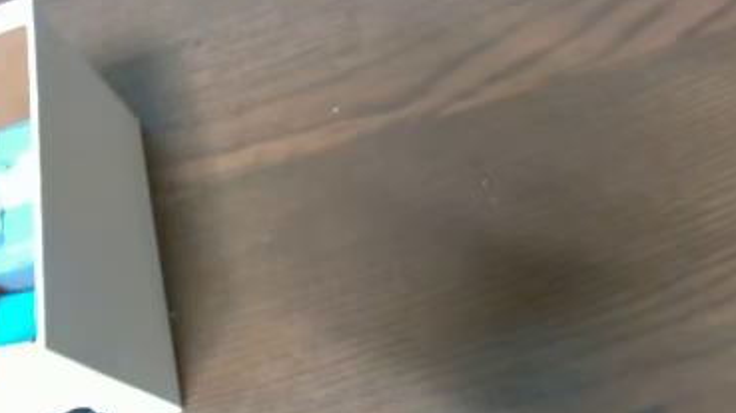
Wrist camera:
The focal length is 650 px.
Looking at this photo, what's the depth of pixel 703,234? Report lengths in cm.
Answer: 30 cm
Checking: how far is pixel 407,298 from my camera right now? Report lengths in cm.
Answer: 31 cm
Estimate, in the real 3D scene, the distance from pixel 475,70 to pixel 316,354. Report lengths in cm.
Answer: 18 cm
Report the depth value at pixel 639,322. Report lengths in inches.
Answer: 11 in
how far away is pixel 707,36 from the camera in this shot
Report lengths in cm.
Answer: 35 cm
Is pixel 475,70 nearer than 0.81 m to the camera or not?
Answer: Yes
